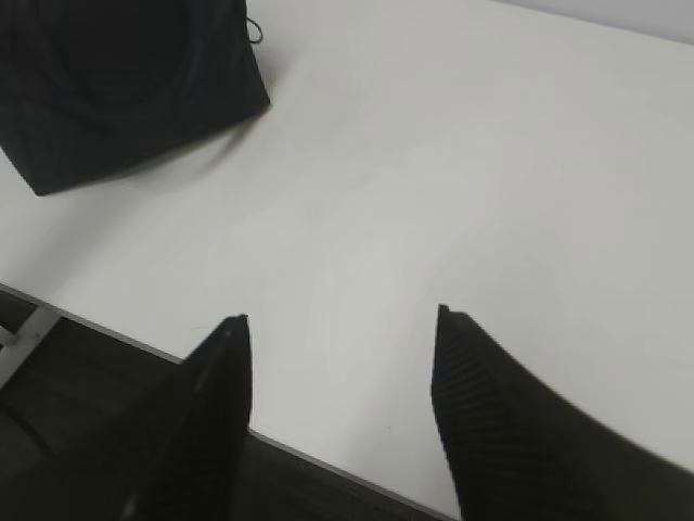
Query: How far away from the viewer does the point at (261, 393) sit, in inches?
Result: 14.4 in
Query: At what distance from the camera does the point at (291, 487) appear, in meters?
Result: 1.058 m
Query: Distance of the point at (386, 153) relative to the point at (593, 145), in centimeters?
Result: 20.3 cm
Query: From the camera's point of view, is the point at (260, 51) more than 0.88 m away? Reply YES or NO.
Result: NO
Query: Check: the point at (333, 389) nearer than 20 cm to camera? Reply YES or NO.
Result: NO
